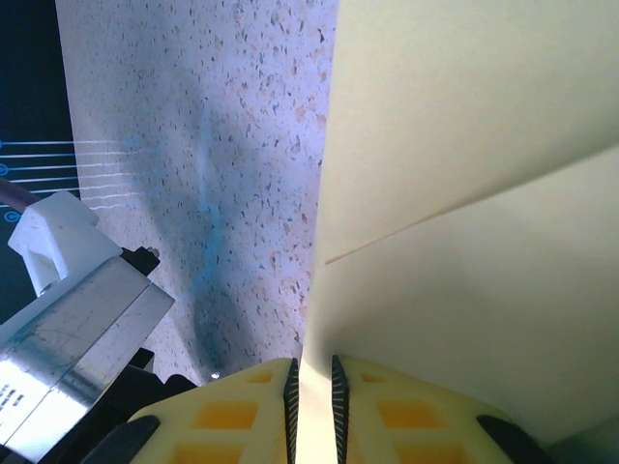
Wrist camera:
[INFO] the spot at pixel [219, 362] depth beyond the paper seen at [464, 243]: 12.0 cm
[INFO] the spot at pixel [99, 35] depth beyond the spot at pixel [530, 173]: 22.2 cm
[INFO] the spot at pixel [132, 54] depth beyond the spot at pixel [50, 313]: 11.6 cm
